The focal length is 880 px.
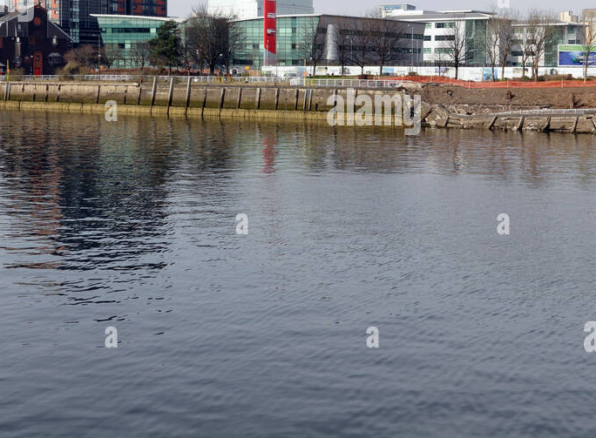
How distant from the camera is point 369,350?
22129 mm

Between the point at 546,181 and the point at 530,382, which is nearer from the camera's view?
the point at 530,382

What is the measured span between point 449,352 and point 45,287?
13744 millimetres

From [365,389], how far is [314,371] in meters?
1.63

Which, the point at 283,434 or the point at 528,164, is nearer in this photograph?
the point at 283,434

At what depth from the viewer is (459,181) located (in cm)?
5280

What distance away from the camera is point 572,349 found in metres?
21.9

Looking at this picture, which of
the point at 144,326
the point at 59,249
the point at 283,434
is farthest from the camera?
the point at 59,249

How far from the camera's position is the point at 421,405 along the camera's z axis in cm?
1858

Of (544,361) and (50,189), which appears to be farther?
(50,189)

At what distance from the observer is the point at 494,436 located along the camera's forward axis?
17.0 metres

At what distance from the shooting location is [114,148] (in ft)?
241

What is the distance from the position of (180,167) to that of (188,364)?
3997cm

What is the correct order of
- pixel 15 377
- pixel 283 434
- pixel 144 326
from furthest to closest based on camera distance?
pixel 144 326
pixel 15 377
pixel 283 434

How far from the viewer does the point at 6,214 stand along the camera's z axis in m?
41.8

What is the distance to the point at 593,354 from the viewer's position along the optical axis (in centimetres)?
2158

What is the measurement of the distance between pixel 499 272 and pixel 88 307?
13422 mm

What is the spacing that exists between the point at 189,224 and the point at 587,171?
29.2 m

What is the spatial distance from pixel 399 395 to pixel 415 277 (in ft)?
35.4

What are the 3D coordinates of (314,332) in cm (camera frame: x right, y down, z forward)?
(45, 299, 2369)

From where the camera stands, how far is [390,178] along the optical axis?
54482 millimetres

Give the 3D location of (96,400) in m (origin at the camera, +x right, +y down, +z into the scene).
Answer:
(-4.21, 3.79, 19.35)

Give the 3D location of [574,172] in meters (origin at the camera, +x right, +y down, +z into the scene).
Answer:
(17.97, -2.96, 55.97)
